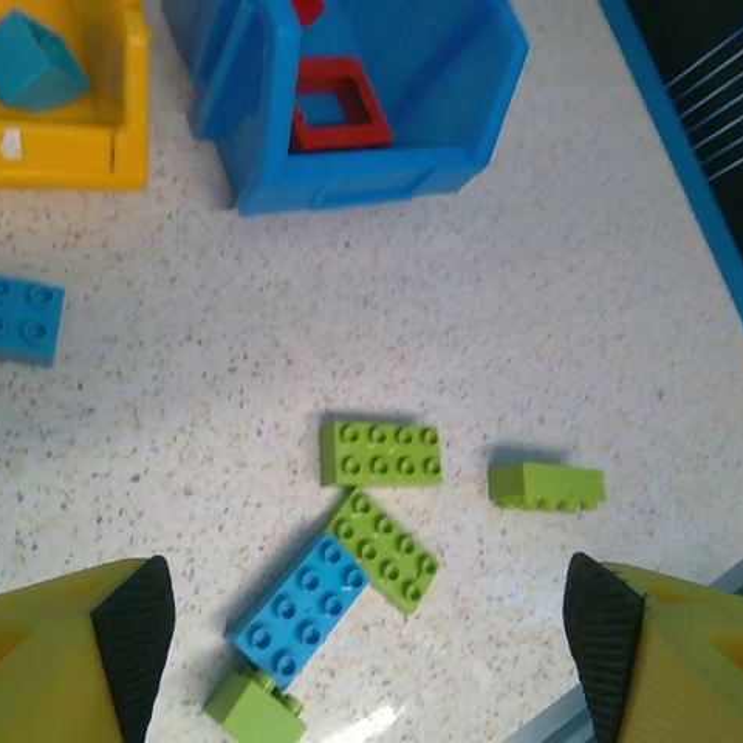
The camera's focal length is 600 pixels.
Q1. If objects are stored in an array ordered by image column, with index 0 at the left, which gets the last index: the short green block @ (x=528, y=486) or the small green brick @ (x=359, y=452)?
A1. the short green block

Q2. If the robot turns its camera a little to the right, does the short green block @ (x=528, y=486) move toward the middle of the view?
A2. yes

